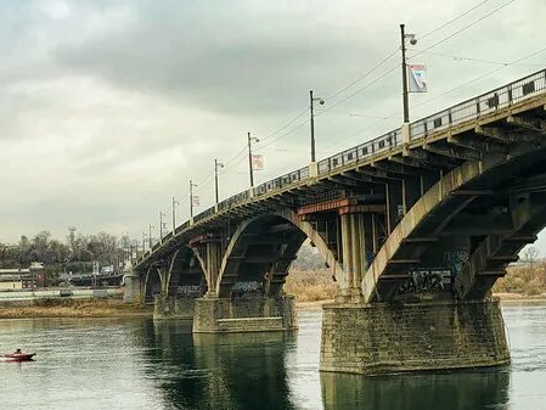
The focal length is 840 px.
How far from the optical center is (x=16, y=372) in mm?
62245

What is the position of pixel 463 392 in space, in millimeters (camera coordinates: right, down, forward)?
(9831, 9644, 43805)

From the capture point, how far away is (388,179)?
48413mm

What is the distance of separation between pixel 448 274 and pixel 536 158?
49.9 feet

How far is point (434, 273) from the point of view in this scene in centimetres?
4994

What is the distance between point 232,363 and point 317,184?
18.8 m

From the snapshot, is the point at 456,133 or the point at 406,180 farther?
the point at 406,180

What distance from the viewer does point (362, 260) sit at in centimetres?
5093

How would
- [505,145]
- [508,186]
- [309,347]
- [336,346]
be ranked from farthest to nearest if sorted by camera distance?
[309,347] > [336,346] > [508,186] > [505,145]

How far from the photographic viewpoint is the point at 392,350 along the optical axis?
4874 cm

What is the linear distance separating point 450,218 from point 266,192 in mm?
24031

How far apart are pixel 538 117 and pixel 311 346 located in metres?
46.4

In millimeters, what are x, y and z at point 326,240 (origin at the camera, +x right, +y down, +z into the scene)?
(3617, 2384, 57231)

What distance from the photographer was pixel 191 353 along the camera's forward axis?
7464 centimetres

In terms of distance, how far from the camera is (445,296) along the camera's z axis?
49.8m

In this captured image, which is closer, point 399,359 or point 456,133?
point 456,133

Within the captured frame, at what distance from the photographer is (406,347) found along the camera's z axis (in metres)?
49.1

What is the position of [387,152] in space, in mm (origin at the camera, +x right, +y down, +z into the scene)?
(5878, -2691, 43508)

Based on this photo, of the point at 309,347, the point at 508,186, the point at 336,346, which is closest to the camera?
the point at 508,186

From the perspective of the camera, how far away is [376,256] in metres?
49.4

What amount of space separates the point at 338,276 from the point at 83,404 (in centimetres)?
1719

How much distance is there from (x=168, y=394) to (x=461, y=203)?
20536 mm
